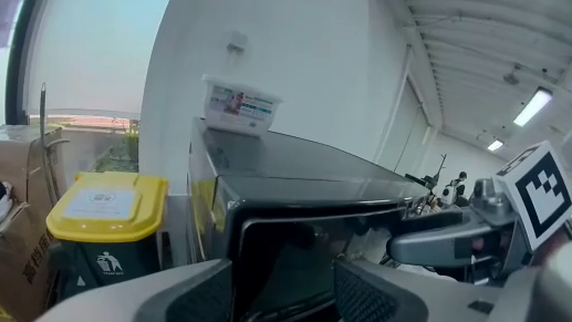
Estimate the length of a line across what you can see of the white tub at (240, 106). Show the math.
Real size ≈ 13.5 cm
Edges: (204, 101), (272, 119)
Apparent size = √((272 − 204)² + (119 − 101)²) = 70 px
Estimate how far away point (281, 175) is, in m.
0.12
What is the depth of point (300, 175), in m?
0.13
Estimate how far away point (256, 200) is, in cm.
8.7
